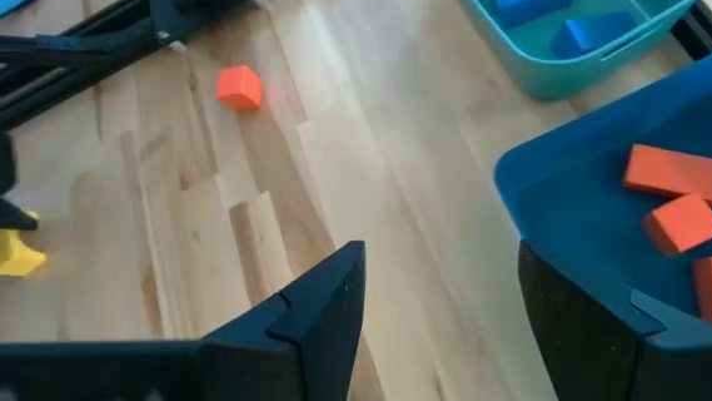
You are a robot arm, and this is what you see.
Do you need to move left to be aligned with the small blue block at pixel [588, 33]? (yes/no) no
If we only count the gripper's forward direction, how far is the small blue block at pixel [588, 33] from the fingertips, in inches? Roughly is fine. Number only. 9
